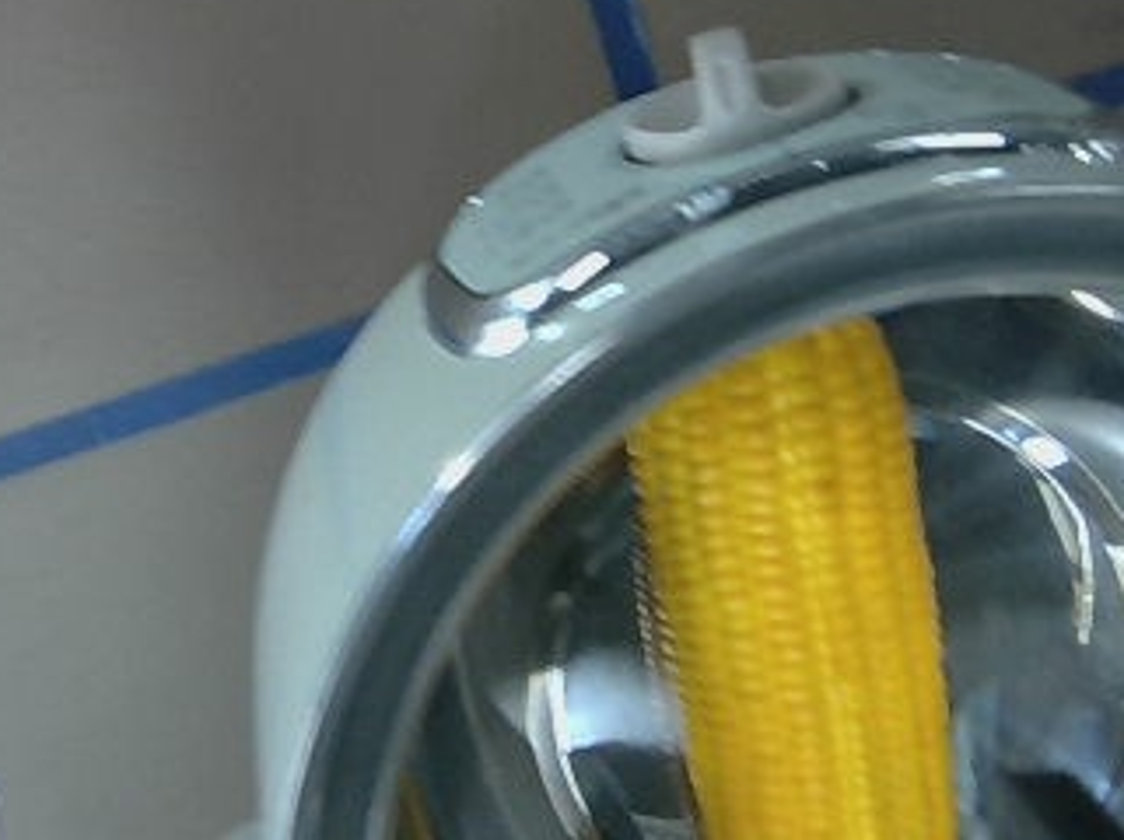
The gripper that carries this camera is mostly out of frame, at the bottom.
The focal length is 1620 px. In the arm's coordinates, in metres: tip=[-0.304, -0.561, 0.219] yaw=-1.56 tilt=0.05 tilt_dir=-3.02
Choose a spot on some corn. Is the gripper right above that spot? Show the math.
Corn: pixel (789, 575)
Where the gripper would land: (432, 529)
Error right in the picture ≈ 0.067 m
Error up in the picture ≈ -0.026 m
Picture right, in the arm's axes = (cos(yaw), sin(yaw)) = (cos(-1.56), sin(-1.56)) = (0.011, -1.000)
Picture up, in the arm's axes = (-sin(yaw), cos(yaw)) = (1.000, 0.011)
Move = error right × picture right + error up × picture up = 0.067 × (0.011, -1.000) + (-0.026) × (1.000, 0.011) = (-0.025, -0.067) m
Target = tip + move = (-0.304, -0.561) + (-0.025, -0.067) = (-0.329, -0.628) m
Distance to move = √((-0.025)² + (-0.067)²) = 0.072 m
Lined up (within 0.02 m)? 0.072 ≥ 0.02, so no
